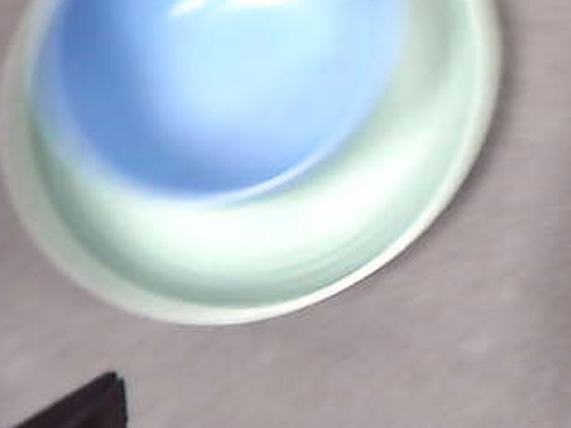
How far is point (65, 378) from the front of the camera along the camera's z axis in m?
0.345

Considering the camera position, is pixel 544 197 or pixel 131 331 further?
pixel 131 331

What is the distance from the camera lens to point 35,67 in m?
0.361

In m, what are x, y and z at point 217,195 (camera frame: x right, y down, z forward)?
(-0.025, -0.007, 0.311)

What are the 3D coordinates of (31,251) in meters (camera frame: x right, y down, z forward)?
(-0.108, 0.016, 0.365)

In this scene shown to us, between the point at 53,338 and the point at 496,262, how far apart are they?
18.4 centimetres

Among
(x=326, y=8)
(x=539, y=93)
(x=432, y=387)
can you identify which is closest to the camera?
(x=432, y=387)

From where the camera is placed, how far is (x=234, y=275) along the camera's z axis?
1.086ft

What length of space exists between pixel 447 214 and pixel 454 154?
0.027m

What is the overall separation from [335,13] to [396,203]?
0.301 ft

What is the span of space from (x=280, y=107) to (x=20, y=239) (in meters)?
0.127

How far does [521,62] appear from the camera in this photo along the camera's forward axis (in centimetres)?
33.3

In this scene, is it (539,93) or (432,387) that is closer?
(432,387)

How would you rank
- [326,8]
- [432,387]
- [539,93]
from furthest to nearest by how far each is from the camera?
[326,8], [539,93], [432,387]

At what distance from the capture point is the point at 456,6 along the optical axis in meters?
0.329

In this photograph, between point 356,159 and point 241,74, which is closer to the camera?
point 356,159

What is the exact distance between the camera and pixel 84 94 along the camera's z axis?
0.334 meters

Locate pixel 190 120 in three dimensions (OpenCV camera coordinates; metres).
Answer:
(-0.041, -0.041, 0.358)

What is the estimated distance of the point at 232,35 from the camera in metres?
0.368

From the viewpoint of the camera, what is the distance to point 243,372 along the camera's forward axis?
1.073 feet

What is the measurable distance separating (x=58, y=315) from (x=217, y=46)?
13.4 cm

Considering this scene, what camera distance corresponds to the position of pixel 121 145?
0.333m

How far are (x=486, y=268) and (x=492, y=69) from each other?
78 millimetres
